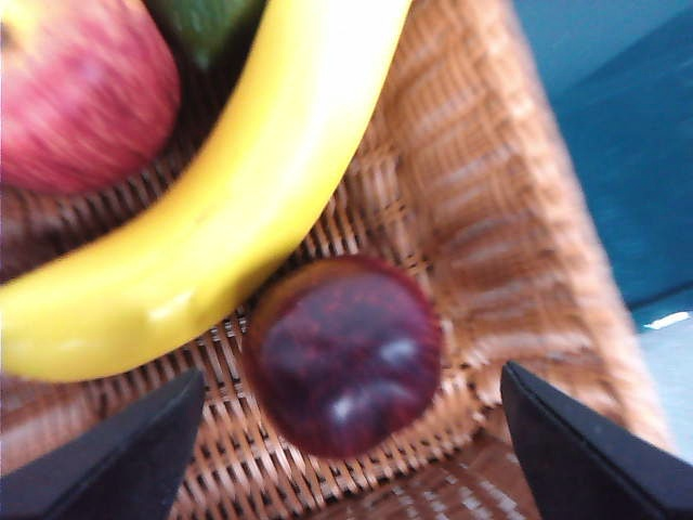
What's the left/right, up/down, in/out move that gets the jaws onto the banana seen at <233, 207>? 3.7 cm to the left, 3.5 cm up, 3.6 cm forward
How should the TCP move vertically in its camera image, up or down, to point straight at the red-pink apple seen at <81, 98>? up
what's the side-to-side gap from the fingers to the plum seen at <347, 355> 0.3 cm to the left
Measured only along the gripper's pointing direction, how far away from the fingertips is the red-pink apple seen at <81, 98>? 2.7 cm
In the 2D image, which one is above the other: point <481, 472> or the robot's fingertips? the robot's fingertips
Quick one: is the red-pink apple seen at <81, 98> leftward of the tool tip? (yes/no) yes
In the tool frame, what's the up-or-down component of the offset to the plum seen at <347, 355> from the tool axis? 0.4 cm up
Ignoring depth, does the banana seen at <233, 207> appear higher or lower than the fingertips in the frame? higher
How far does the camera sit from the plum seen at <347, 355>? 12.6 cm
